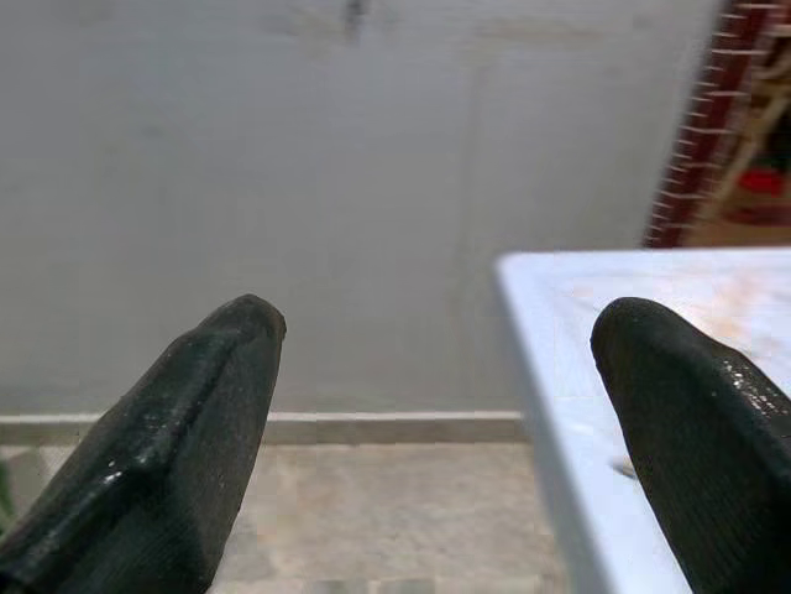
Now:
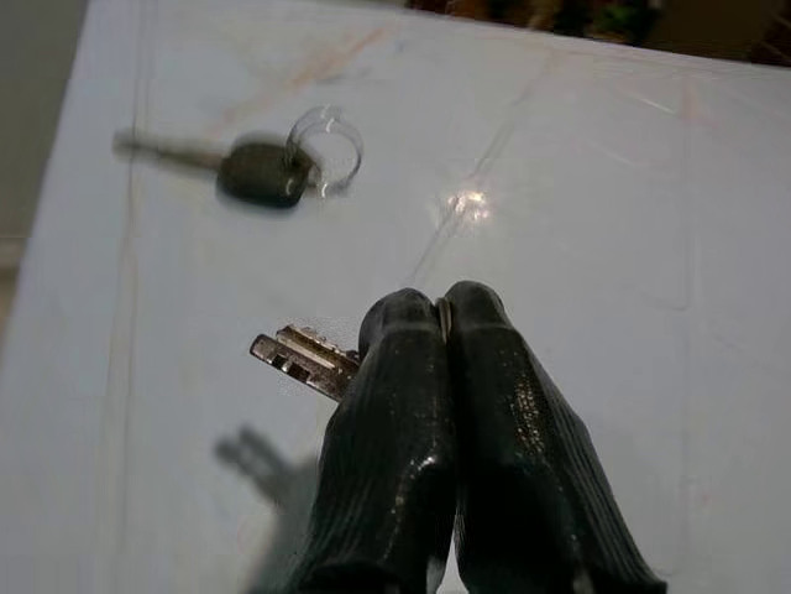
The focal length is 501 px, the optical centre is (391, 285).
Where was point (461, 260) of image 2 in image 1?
out of view
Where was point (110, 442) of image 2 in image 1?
out of view
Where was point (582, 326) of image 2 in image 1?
out of view
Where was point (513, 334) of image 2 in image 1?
on the gripper
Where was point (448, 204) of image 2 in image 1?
out of view
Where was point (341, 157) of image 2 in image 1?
out of view
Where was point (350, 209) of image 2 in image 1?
out of view
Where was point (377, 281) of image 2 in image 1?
out of view
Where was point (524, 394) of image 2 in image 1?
on the gripper
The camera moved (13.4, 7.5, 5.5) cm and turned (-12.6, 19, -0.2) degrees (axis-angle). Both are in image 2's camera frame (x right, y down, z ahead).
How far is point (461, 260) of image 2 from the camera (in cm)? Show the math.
Match in image 1: out of view, so can't triangulate
Depth by eye ≈ 20.3 cm
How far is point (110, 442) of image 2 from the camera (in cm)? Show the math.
Match in image 1: out of view, so can't triangulate
Depth by eye ≈ 12.1 cm
